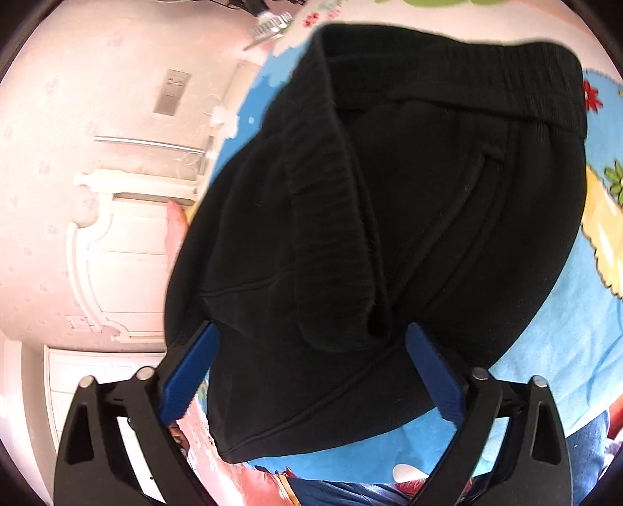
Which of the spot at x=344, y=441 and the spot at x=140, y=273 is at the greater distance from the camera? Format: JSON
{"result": "spot at x=140, y=273"}
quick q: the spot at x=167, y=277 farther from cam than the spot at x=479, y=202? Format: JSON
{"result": true}
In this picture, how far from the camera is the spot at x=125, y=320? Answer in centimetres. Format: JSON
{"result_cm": 132.2}
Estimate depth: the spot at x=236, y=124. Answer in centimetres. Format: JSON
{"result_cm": 39.7}
